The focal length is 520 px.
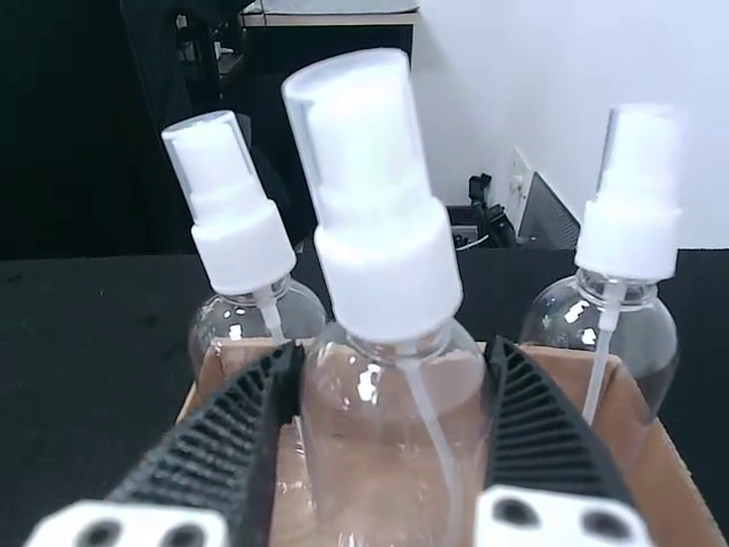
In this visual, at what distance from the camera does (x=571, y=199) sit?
3.260 ft

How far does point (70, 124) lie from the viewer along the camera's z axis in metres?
0.527

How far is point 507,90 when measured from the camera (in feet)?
4.145

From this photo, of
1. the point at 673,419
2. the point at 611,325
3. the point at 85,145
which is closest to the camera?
the point at 611,325

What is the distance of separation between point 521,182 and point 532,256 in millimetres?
919

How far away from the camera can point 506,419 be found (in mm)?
98

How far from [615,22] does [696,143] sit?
0.880 feet

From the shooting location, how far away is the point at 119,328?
264 millimetres

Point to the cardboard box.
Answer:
(655, 456)

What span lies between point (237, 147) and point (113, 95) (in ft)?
1.580

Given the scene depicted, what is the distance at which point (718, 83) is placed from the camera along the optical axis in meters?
0.603

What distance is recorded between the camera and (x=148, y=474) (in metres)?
0.085

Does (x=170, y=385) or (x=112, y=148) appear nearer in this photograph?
(x=170, y=385)

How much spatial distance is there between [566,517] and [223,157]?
0.331 feet

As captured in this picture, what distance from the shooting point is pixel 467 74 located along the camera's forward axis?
134.5 cm

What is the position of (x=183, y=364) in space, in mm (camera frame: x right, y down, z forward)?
(-83, 45, 246)

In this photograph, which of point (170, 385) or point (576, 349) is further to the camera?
point (170, 385)

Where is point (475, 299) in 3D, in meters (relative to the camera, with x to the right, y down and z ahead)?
(0.067, 0.017, 0.294)
